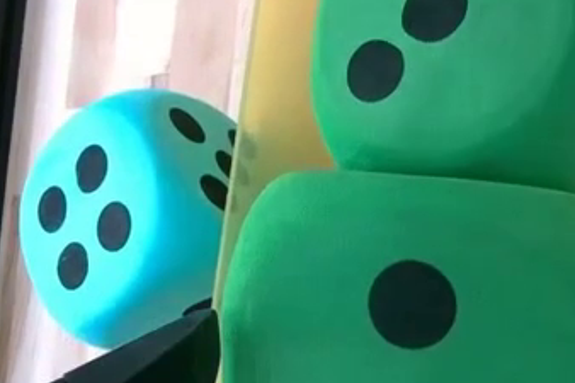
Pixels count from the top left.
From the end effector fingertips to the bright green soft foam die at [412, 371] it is 0.4 in.
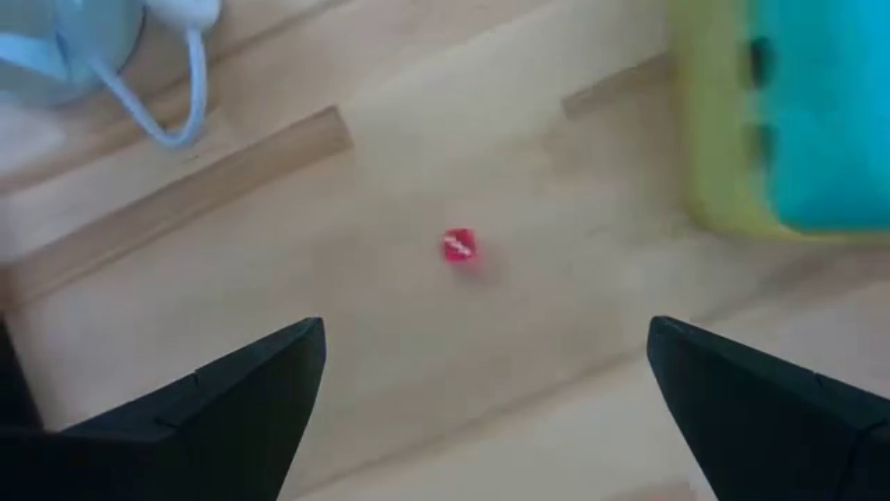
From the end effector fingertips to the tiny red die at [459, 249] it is 3.8 in.
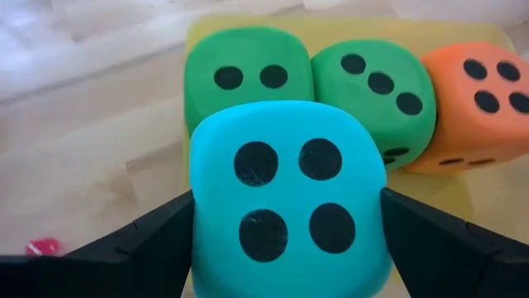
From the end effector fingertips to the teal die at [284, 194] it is 0.7 in.
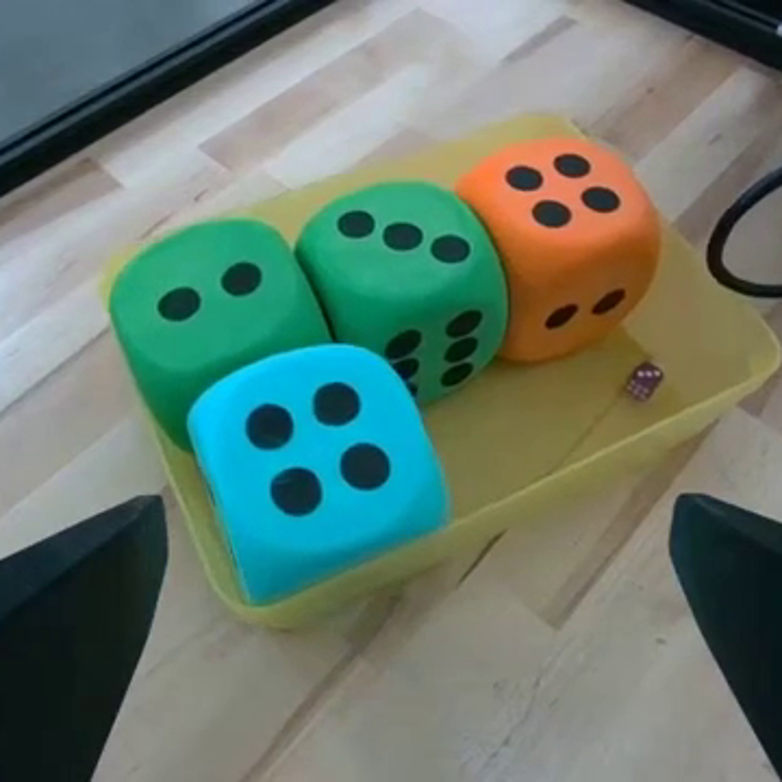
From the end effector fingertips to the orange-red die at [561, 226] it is 9.1 in.
